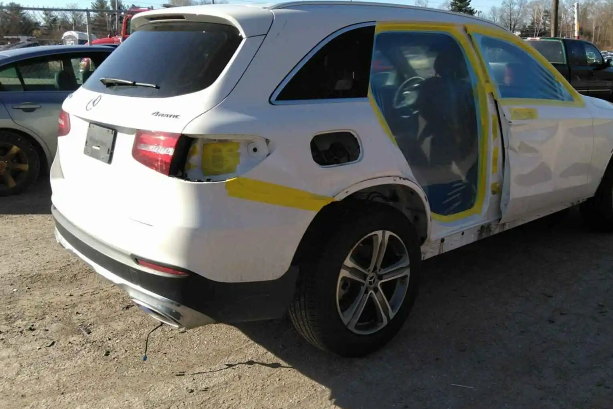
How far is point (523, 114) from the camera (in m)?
3.941
